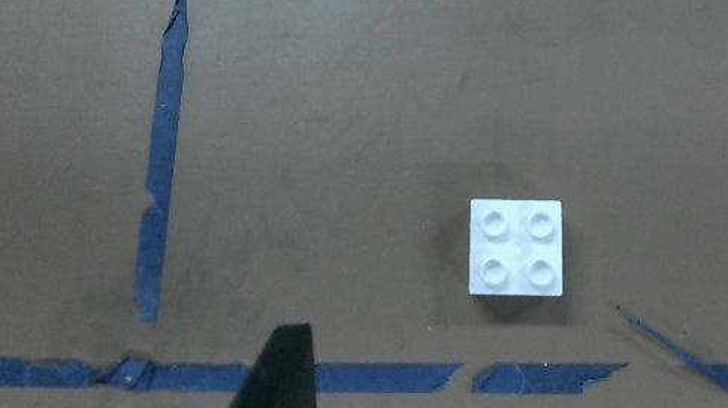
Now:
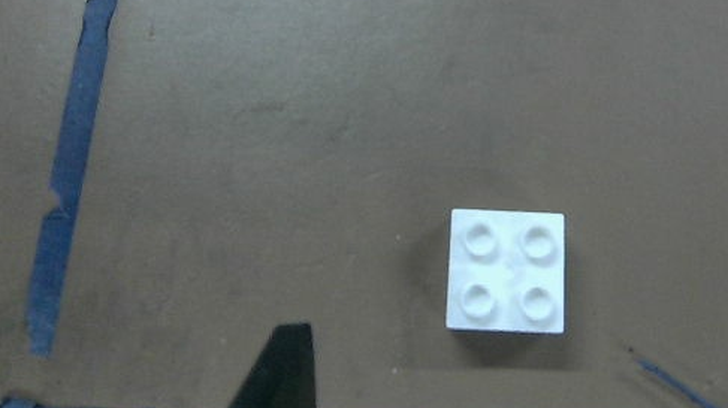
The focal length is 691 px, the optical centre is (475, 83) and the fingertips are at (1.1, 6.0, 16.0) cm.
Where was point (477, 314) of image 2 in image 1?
[493, 282]
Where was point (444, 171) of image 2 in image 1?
[463, 166]
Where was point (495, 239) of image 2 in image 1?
[506, 223]
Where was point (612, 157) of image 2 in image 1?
[600, 151]
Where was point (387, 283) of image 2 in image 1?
[421, 259]
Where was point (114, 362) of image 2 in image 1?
[207, 327]
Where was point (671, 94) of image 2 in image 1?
[650, 97]
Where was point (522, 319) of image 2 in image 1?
[529, 285]
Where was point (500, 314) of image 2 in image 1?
[511, 282]
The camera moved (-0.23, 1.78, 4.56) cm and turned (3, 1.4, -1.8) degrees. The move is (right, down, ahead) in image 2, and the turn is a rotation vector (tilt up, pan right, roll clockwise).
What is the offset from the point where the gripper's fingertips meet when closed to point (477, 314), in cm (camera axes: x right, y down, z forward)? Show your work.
Match in image 1: (493, 282)
Lens distortion: small
Without the rotation = (493, 282) rotated by (-3, -1.4, 1.8) degrees = (469, 322)
Shift in x = 469 - 477 = -8 px, too small to triangulate
Depth ≈ 18.3 cm
Right of the camera = (x - centre x) · depth / focal length = (477 - 475) · 18.3 / 691 = 0.1 cm
Down from the camera = (y - centre y) · depth / focal length = (314 - 83) · 18.3 / 691 = 6.1 cm
From the fingertips = (right, down, depth) - fingertips = (0.1, 6.1, 18.3) - (1.1, 6.0, 16.0) = (-1.0, 0.1, 2.3) cm
Between the fingers? no
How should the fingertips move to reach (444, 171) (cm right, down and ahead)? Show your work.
Match in image 1: (463, 166)
Lens distortion: small
Without the rotation = (463, 166) rotated by (-3, -1.4, 1.8) degrees = (443, 202)
Shift in y = 202 - 171 = 31 px
Pixels from centre = 202 - 83 = 119 px
Depth = (focal length · move down - pixels from centre · move ahead) / shift = (691 · 1.78 - 119 · 4.56) / 31 = (1229.98 - 542.64) / 31 = 687.34 / 31 = 22.2 cm
Right of the camera = (x - centre x) · depth / focal length = (444 - 475) · 22.2 / 691 = -1.0 cm
Down from the camera = (y - centre y) · depth / focal length = (171 - 83) · 22.2 / 691 = 2.8 cm
From the fingertips = (right, down, depth) - fingertips = (-1.0, 2.8, 22.2) - (1.1, 6.0, 16.0) = (-2.1, -3.2, 6.2) cm
Between the fingers? no
